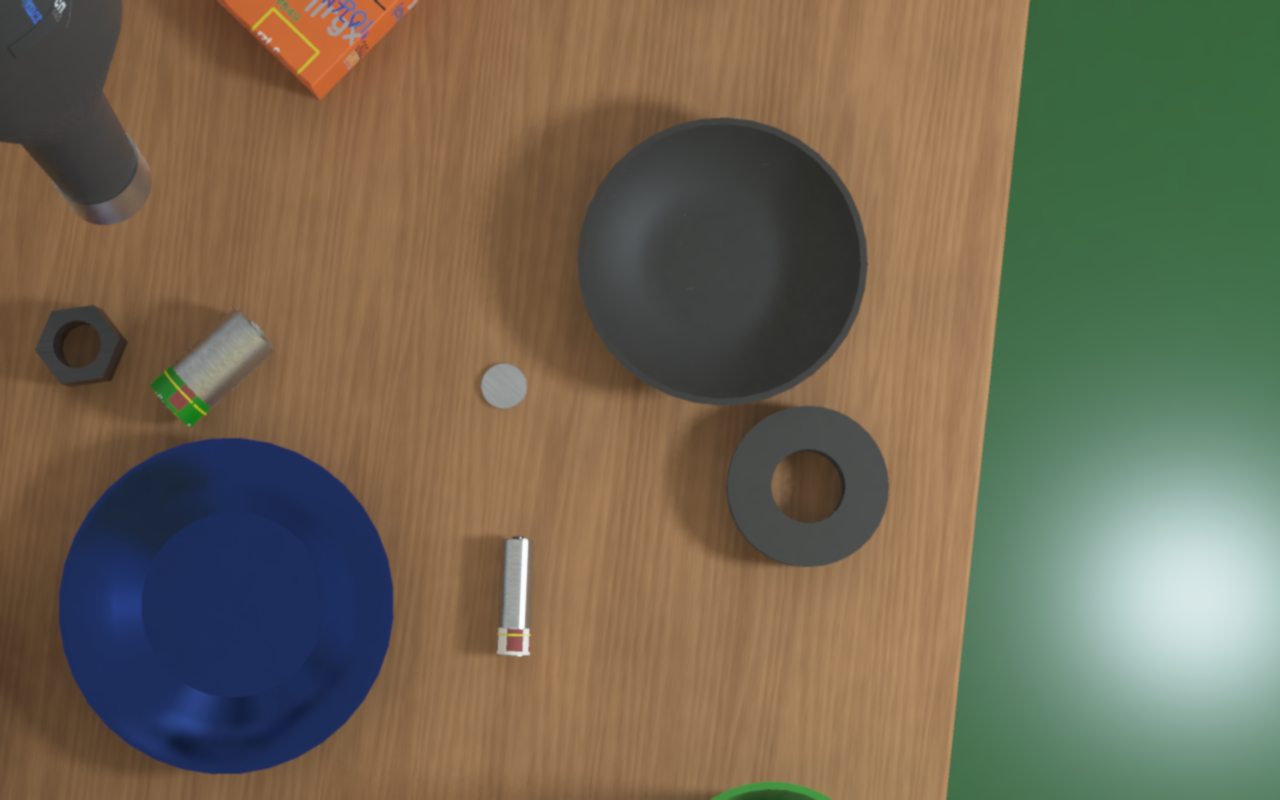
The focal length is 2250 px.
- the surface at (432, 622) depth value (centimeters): 98.5
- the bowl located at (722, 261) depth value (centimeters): 99.3
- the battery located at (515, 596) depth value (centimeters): 97.1
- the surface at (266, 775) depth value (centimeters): 98.0
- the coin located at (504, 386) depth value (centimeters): 99.0
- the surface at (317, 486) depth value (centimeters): 97.1
